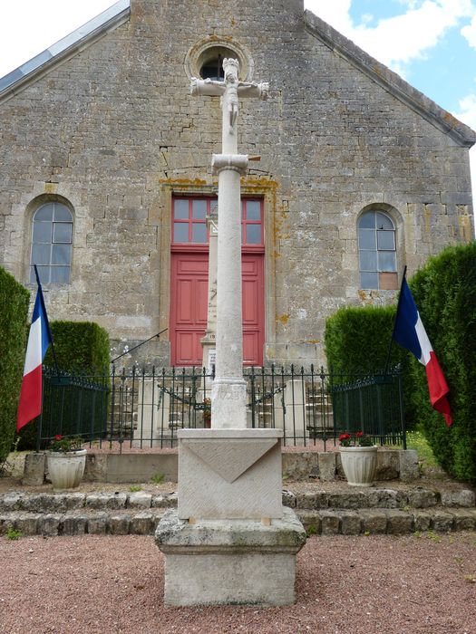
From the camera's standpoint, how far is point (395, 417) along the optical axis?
298 inches

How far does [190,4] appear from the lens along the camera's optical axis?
13.1m

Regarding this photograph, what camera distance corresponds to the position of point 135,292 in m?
11.9

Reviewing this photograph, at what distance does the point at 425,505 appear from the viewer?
5.25 meters

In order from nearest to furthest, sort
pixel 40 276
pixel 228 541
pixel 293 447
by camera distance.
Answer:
pixel 228 541
pixel 293 447
pixel 40 276

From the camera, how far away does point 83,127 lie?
12375 mm

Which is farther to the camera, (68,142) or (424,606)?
(68,142)

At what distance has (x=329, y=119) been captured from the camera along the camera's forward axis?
1278cm

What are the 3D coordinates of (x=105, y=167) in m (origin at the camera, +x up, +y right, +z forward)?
(3.28, -2.90, 12.25)

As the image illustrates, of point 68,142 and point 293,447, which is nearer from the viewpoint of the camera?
point 293,447

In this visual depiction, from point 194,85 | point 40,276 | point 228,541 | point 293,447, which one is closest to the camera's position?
point 228,541

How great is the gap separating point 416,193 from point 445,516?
919cm

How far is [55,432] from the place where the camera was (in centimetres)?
698

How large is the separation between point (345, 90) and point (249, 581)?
1215cm

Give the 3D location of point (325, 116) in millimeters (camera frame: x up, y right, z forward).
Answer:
(4583, 1986, 12781)

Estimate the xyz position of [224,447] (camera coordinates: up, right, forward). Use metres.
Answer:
(-0.77, -0.08, 3.31)

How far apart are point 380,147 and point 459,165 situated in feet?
5.98

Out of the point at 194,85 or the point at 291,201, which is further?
the point at 291,201

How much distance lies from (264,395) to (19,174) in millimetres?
8188

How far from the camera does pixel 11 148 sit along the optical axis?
1209cm

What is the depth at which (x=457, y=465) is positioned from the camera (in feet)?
17.9

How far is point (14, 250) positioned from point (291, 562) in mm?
10285

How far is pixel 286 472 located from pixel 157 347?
6082mm
